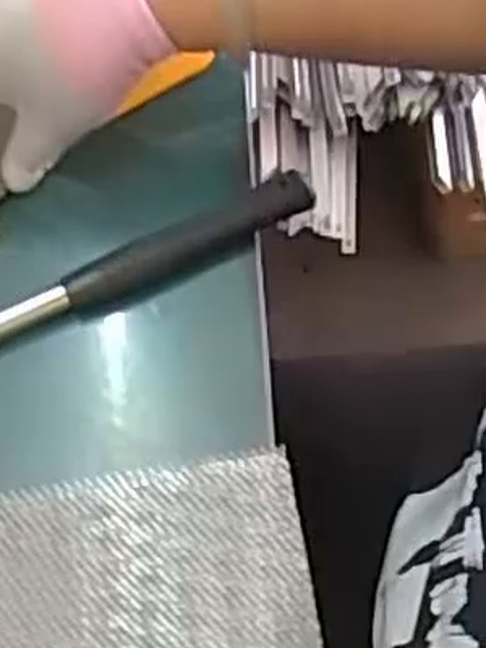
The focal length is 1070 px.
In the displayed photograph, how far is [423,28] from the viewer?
1.619ft

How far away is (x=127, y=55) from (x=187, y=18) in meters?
0.03

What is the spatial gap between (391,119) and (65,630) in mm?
449

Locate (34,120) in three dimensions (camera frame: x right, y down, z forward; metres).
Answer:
(-0.097, -0.094, 0.531)

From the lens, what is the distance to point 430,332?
31.02 inches

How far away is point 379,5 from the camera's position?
1.614 feet

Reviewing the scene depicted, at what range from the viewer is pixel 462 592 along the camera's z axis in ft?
1.05

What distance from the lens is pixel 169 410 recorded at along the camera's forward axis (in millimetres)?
541

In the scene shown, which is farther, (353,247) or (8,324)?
(353,247)

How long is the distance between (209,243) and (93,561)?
169 millimetres

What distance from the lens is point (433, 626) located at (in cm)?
33.9

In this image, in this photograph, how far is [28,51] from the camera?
19.78 inches

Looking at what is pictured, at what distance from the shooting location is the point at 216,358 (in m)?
0.55

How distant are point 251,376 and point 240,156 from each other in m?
0.14

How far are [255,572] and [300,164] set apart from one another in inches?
15.17

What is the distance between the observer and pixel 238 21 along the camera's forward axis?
502mm

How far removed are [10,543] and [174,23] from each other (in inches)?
9.66

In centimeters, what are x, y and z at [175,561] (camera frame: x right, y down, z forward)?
(-3.1, 10.9, 49.2)

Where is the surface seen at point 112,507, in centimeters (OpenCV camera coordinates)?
(-6.0, 8.6, 50.1)
